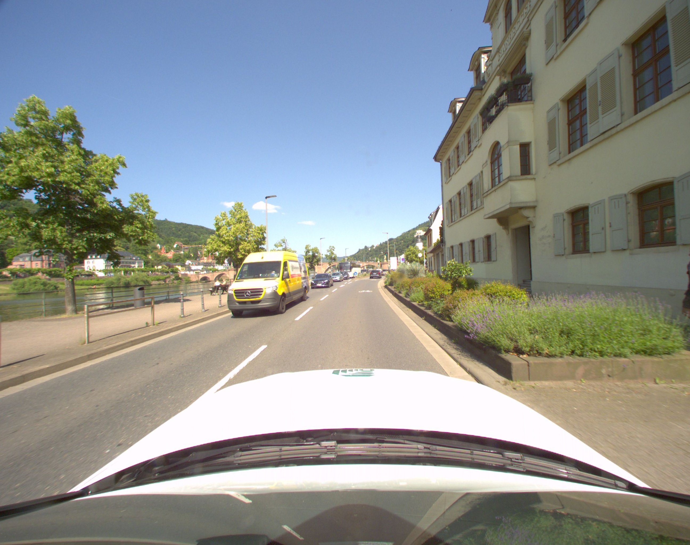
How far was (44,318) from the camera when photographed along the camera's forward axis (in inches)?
414

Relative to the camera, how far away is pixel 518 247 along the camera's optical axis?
1230cm

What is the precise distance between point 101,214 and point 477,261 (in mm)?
19247

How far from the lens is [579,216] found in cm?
876

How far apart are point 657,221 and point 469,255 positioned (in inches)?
427

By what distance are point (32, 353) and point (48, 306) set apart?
7.76 metres

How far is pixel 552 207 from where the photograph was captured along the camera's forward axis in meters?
9.42

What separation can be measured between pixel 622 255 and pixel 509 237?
5.72 meters

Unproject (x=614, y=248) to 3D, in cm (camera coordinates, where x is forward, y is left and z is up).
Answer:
(701, -720, 62)

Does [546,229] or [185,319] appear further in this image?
[546,229]

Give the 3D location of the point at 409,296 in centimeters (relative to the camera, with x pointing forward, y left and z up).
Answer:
(978, -224, -96)

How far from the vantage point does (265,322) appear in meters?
8.41

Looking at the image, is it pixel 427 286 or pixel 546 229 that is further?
pixel 546 229

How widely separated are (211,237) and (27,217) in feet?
41.6

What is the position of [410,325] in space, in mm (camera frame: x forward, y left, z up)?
(6896, -1633, -1430)

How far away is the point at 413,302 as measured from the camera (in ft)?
31.0

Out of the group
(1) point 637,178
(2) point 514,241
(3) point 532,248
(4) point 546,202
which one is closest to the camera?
(1) point 637,178

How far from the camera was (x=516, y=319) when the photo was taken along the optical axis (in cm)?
374

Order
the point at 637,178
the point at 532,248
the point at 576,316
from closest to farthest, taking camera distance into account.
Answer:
the point at 576,316 < the point at 637,178 < the point at 532,248

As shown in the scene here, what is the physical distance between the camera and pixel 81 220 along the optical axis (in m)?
11.1

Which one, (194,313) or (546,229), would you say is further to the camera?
(194,313)

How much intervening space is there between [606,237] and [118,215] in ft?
59.6

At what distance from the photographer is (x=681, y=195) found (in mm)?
5435
